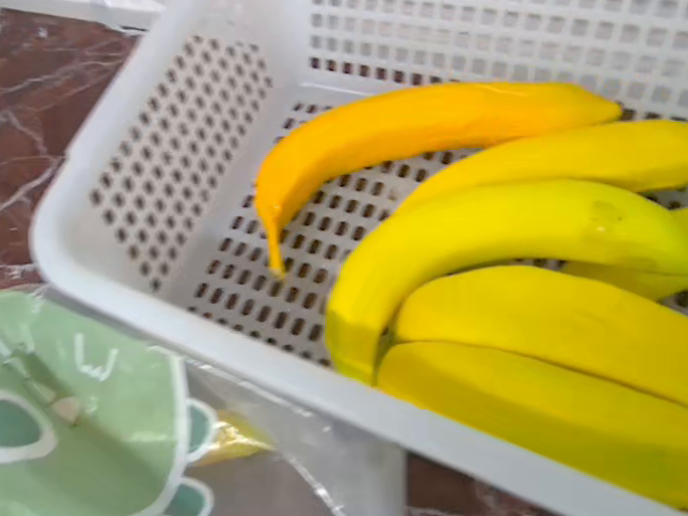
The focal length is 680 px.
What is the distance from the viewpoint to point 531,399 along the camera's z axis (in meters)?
0.300

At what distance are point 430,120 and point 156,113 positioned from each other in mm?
153

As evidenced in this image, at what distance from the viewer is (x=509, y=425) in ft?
0.980

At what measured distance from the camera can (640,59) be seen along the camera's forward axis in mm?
408

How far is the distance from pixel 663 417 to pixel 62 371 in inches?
9.65

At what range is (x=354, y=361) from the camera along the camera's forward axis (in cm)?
32.6

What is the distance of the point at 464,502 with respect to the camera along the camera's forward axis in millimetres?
342

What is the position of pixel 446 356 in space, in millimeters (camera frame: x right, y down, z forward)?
(36, 36, 309)

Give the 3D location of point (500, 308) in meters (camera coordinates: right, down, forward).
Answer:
(0.057, 0.018, 0.316)

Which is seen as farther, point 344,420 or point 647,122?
point 647,122

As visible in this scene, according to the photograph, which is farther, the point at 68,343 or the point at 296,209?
the point at 296,209

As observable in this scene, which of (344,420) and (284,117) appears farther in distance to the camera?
(284,117)

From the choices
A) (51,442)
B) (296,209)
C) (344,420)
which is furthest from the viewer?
(296,209)

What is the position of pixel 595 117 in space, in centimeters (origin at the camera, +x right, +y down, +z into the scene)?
(12.2, -7.1, 42.2)

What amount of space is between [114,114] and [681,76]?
0.912 feet

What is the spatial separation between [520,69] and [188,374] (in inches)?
9.88

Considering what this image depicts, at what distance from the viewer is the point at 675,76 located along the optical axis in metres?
0.407

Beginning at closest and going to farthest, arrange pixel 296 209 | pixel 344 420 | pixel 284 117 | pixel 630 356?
1. pixel 344 420
2. pixel 630 356
3. pixel 296 209
4. pixel 284 117

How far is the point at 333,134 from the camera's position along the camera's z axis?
405mm

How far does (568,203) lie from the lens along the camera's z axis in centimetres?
34.8

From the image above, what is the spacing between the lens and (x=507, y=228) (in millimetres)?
345

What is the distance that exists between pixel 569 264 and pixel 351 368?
11.2 cm

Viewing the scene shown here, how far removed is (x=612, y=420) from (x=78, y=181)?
9.18 inches
